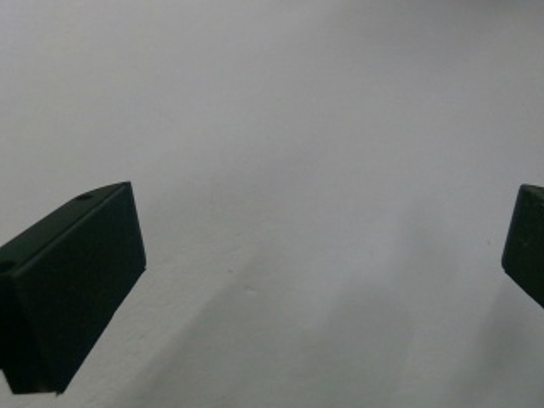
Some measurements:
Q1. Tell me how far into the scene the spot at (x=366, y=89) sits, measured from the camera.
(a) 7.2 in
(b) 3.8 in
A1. (a)

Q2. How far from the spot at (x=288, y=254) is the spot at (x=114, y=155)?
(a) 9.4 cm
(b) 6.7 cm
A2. (a)

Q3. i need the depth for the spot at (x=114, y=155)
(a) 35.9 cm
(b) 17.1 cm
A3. (b)

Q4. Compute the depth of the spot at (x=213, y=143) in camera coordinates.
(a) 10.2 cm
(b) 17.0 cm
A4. (b)

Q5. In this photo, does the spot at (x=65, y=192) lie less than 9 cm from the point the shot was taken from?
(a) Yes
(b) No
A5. (b)

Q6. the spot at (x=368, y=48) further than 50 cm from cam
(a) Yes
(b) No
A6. (b)

